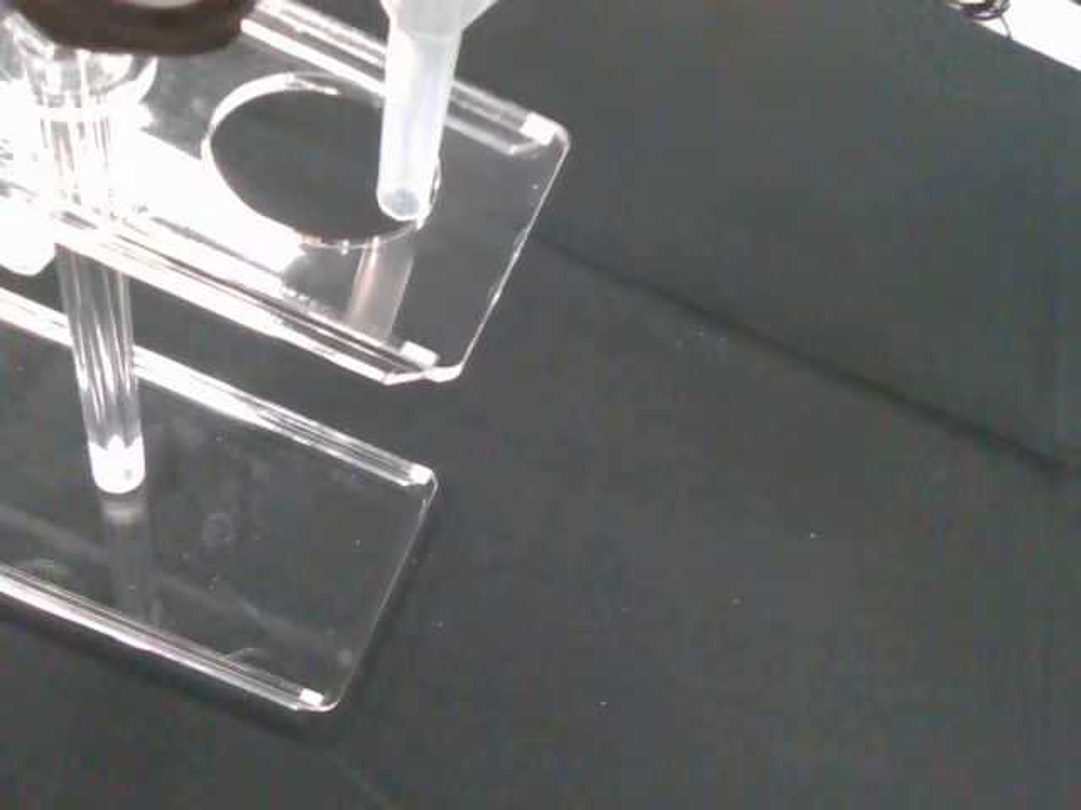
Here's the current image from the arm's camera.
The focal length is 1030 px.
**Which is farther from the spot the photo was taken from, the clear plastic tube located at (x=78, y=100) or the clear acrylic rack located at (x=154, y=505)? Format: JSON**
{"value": "clear acrylic rack"}

